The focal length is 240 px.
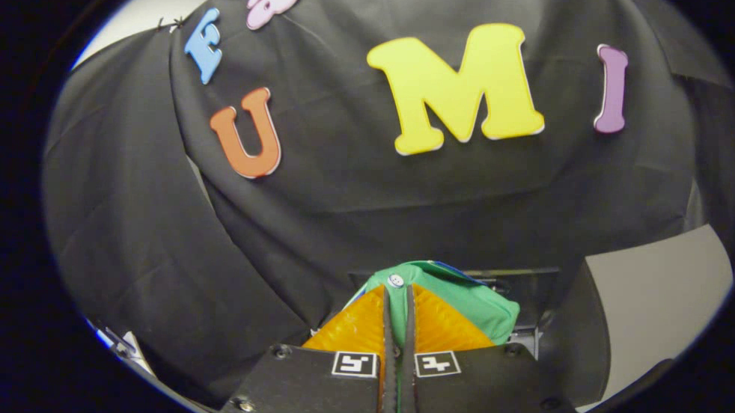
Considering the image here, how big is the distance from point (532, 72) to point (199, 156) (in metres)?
1.10

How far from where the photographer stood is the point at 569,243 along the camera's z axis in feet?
1.87

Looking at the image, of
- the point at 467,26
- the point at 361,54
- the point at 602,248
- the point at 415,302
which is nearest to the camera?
the point at 415,302

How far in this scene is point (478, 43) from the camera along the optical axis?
348 millimetres

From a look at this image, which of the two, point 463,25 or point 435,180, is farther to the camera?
point 435,180

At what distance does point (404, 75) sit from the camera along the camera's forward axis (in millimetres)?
442

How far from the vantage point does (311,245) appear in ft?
2.78

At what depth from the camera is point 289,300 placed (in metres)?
1.07

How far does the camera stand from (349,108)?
532 mm

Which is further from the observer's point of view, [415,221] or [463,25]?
[415,221]

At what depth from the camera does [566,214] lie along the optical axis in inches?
20.73

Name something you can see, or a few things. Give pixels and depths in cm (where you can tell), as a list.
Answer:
- green garment [474,304]
- black cloth wall [335,203]: 71.2 cm
- pale grey panel [657,292]

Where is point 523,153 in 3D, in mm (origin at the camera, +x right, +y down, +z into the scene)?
(368, -141, 474)

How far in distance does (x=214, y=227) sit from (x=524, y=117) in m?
1.07

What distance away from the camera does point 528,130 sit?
0.43 m

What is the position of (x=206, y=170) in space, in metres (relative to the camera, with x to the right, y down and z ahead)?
(-0.637, -0.144, 0.776)

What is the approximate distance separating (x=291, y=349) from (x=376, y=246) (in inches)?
27.97

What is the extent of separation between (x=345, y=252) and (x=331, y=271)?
0.17m
